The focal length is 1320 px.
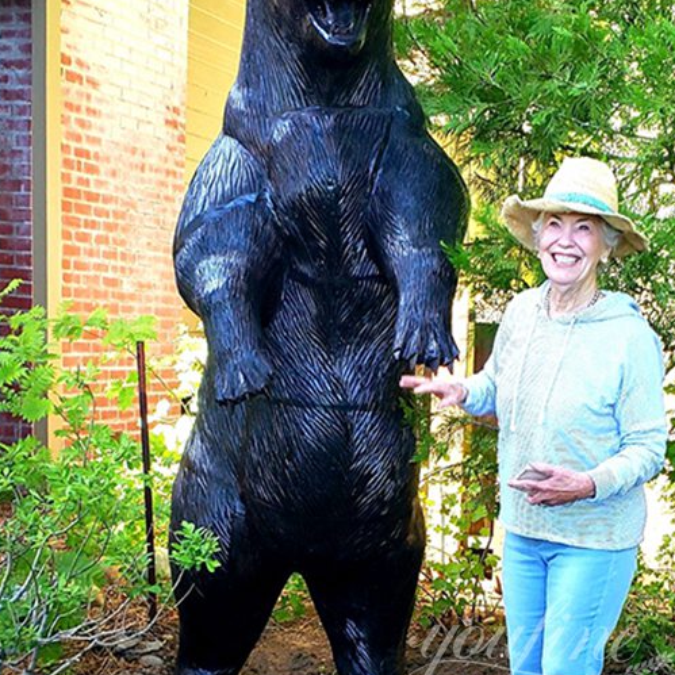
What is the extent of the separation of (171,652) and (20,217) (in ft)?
11.1

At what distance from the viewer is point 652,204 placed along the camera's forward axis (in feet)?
12.6

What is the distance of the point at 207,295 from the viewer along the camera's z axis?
3.52 metres

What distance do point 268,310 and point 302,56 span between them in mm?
698

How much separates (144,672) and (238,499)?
1.30m

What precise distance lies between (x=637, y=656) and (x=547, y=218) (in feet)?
6.30

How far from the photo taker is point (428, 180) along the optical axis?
3.59m

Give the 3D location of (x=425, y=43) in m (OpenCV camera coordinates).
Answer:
(0.27, -0.90, 4.06)

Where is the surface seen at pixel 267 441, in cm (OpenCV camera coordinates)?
(-19, 29, 367)

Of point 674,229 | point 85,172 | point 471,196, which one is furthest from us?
point 85,172

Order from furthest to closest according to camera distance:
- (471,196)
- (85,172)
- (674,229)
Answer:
(85,172) → (471,196) → (674,229)

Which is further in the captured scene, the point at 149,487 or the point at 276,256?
the point at 149,487

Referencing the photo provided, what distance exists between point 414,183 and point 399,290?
1.02ft

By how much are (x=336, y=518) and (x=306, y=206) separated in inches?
34.0

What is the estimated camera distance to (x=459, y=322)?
905 cm

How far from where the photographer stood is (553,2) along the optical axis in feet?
13.0

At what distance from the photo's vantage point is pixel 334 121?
11.7 feet

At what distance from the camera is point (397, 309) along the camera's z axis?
3.61 metres

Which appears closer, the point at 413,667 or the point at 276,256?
the point at 276,256

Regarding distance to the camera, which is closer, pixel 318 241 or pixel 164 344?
pixel 318 241

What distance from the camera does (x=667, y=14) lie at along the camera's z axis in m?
3.83

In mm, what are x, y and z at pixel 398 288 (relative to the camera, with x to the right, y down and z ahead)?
(162, -130, 3513)

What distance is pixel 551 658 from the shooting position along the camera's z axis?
285cm
